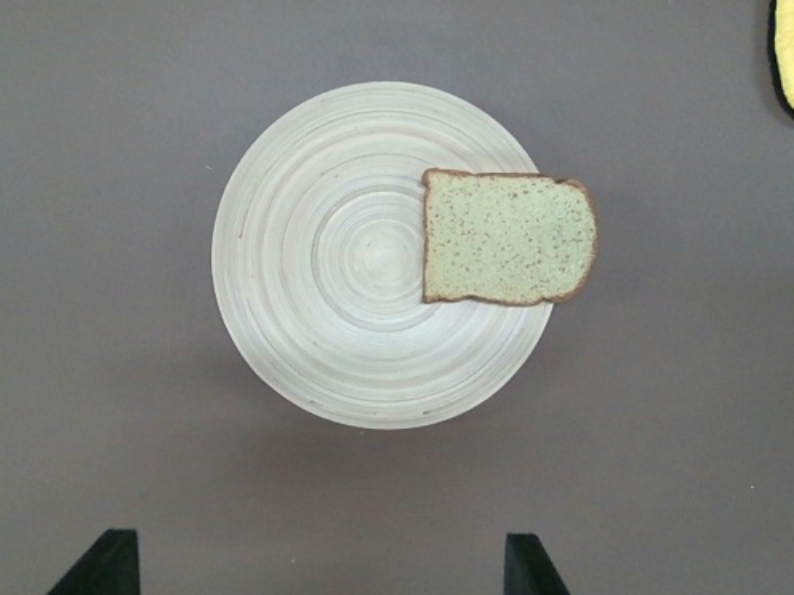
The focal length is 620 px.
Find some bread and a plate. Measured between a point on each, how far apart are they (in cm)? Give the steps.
Bread: at (509, 235), depth: about 51.3 cm
Plate: at (317, 232), depth: about 55.3 cm
Gap in the image plane: about 16.2 cm
Depth gap = 55.3 - 51.3 = 4.0 cm
Straight-line distance = sqrt(gap in the image plane^2 + depth gap^2) = sqrt(16.2^2 + 4.0^2) = 16.7 cm
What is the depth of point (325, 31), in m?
0.53
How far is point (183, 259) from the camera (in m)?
0.57
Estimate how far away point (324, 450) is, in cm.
59.6
